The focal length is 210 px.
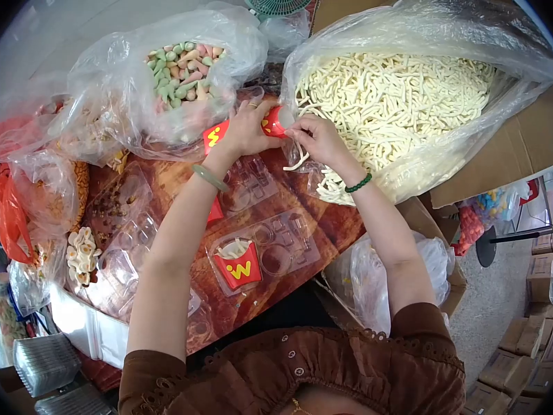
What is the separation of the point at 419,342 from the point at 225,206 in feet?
1.299

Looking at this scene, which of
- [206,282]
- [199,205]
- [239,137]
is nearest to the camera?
[199,205]

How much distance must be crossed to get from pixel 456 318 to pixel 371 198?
1.747 meters

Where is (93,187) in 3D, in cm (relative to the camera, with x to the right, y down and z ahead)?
(-48.7, -5.7, 40.6)

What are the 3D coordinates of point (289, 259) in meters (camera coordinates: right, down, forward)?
(0.026, 0.101, 0.403)

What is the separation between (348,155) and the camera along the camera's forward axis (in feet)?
1.099

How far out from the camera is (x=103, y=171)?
41.6 centimetres

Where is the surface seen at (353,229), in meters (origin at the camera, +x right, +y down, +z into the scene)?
(0.163, 0.046, 0.428)

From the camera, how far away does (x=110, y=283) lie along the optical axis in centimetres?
36.4

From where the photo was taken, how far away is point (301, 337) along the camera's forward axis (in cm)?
24.8

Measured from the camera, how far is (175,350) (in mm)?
192

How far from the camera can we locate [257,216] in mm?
421

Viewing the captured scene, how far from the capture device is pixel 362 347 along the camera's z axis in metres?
0.202

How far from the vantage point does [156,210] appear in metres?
0.409

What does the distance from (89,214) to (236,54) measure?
1.720ft

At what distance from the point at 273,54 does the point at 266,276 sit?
0.493m

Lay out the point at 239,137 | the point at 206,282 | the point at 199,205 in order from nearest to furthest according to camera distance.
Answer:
the point at 199,205, the point at 239,137, the point at 206,282

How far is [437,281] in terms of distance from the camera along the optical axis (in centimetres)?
60.3

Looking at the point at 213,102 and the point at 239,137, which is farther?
the point at 213,102

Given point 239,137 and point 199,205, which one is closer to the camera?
point 199,205

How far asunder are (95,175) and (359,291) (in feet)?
2.867

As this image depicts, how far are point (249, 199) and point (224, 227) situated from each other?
74 millimetres

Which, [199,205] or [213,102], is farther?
[213,102]
